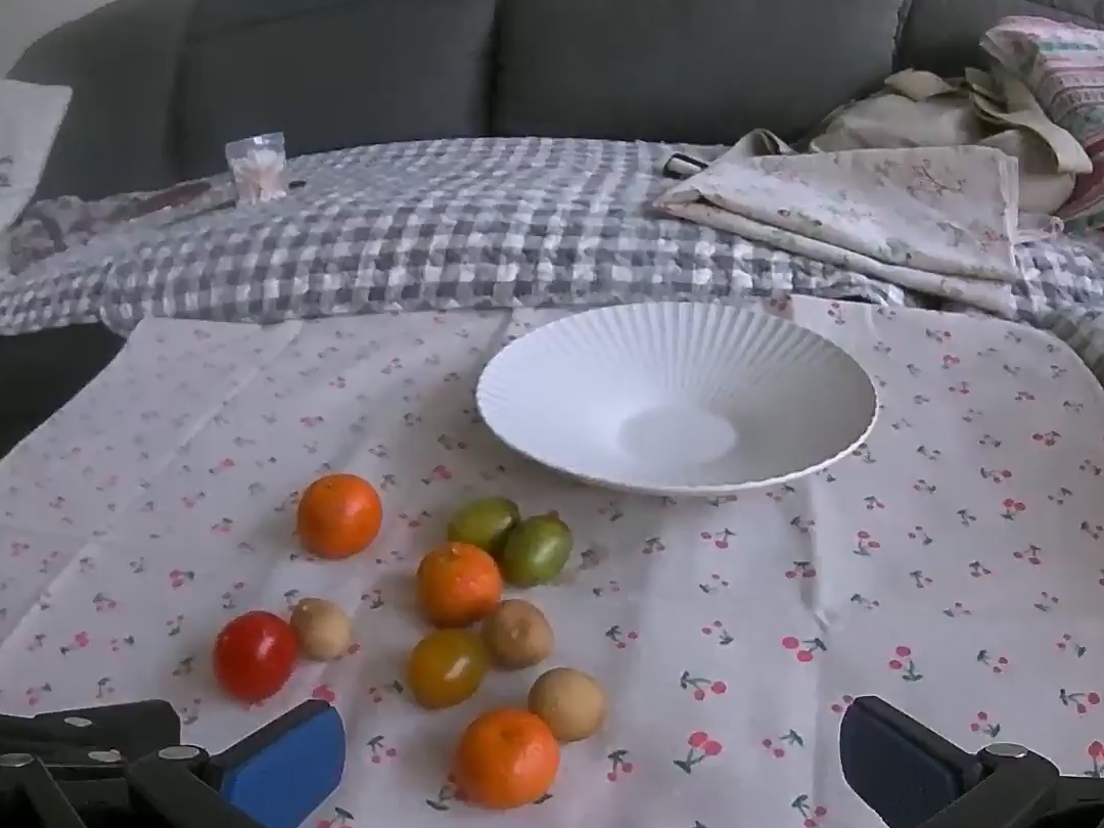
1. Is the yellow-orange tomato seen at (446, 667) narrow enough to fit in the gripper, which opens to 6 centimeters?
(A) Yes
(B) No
(A) Yes
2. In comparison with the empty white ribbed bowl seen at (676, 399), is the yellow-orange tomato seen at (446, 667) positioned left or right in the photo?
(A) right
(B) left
(B) left
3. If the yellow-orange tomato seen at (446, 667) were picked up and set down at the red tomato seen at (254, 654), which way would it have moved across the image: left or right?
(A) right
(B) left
(B) left
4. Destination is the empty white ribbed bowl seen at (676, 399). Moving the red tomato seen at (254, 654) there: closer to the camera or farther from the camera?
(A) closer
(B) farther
(B) farther
